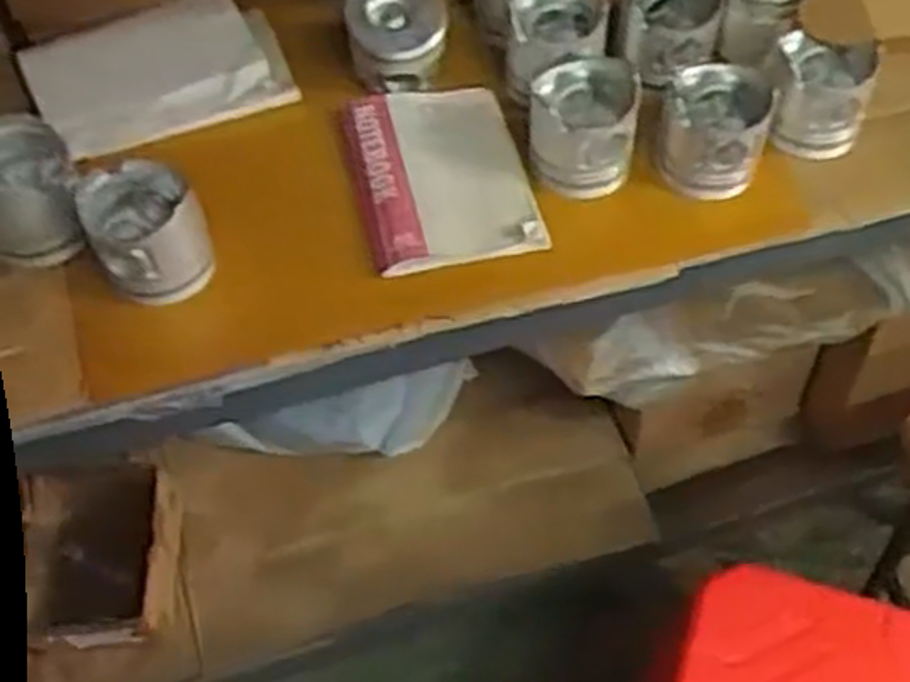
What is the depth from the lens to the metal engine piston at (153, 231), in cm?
96.0
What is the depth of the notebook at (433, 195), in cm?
103.9
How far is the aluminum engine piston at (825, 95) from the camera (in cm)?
105.5
